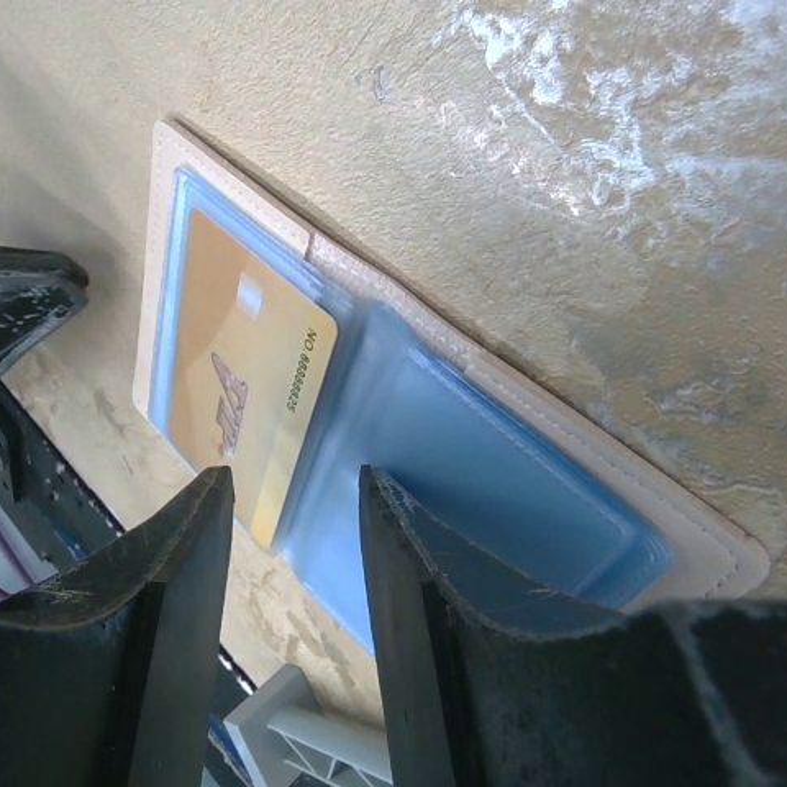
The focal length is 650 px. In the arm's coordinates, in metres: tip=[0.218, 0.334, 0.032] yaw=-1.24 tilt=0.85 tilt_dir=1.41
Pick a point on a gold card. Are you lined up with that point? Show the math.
Gold card: pixel (254, 340)
Where the gripper would land, going straight down: (327, 460)
Offset right in the picture ≈ -0.024 m
Offset up in the picture ≈ 0.024 m
Picture right, in the arm's axes = (cos(yaw), sin(yaw)) = (cos(-1.24), sin(-1.24)) = (0.325, -0.946)
Picture up, in the arm's axes = (-sin(yaw), cos(yaw)) = (0.946, 0.325)
Move = offset right * picture right + offset up * picture up = -0.024 * (0.325, -0.946) + 0.024 * (0.946, 0.325) = (0.015, 0.031) m
Target = tip + move = (0.218, 0.334) + (0.015, 0.031) = (0.233, 0.365) m
Length of the move = sqrt(0.015^2 + 0.031^2) = 0.034 m
Lined up (within 0.02 m)? 0.034 >= 0.02, so no
